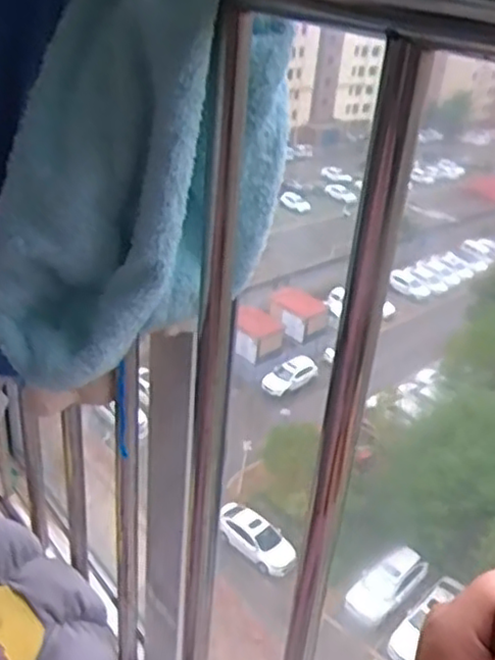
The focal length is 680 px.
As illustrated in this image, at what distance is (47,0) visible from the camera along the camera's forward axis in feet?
1.274

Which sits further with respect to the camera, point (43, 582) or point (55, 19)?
point (43, 582)

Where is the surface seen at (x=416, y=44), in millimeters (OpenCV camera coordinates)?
(71, -120, 282)

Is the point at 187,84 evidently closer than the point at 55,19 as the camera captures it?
Yes

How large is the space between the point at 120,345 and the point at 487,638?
25.8cm

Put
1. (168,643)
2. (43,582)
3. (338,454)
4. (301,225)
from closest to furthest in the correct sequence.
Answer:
1. (338,454)
2. (301,225)
3. (43,582)
4. (168,643)

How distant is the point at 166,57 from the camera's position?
0.363 metres

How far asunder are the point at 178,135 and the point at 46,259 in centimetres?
10.9

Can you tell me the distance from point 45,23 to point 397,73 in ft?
0.742

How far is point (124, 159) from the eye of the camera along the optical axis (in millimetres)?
389

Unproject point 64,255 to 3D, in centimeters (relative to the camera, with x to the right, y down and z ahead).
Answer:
(-10.6, -4.3, 40.2)

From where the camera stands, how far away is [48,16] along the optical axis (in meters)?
0.399

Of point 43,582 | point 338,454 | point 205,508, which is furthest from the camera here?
point 43,582

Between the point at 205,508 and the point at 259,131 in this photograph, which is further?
the point at 205,508

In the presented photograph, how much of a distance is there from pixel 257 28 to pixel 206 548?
40.5 centimetres

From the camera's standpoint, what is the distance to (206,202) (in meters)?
0.428

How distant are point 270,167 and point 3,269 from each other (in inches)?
7.25

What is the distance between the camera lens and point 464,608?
1.074 feet

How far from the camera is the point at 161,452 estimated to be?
78.9 cm

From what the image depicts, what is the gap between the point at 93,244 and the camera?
15.73 inches

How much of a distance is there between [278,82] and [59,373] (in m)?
0.226

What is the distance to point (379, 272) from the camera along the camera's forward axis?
0.342 metres

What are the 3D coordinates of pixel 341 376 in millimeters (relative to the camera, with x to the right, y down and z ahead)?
(52, 26, 374)
